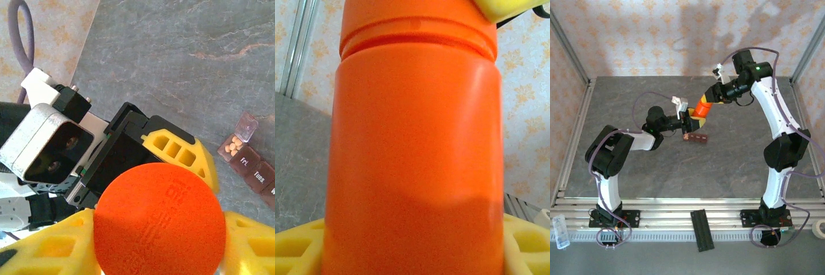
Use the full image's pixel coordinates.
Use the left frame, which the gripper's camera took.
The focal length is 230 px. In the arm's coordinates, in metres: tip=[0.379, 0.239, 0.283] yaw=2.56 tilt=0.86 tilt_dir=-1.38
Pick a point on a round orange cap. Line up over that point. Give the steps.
Round orange cap: pixel (160, 222)
Going straight down, the gripper lands at: (163, 224)
Offset right in the picture ≈ 0.009 m
Offset up in the picture ≈ 0.005 m
Picture right, in the arm's axes = (cos(yaw), sin(yaw)) = (cos(2.56), sin(2.56)) = (-0.836, 0.549)
Picture up, in the arm's axes = (-sin(yaw), cos(yaw)) = (-0.549, -0.836)
Move = offset right × picture right + offset up × picture up = 0.009 × (-0.836, 0.549) + 0.005 × (-0.549, -0.836) = (-0.010, 0.001) m
New position = tip + move = (0.379, 0.239) + (-0.010, 0.001) = (0.369, 0.240) m
Distance to move = √((-0.010)² + 0.001²) = 0.010 m
Lined up before moving (within 0.02 m)? 0.010 < 0.02, so yes
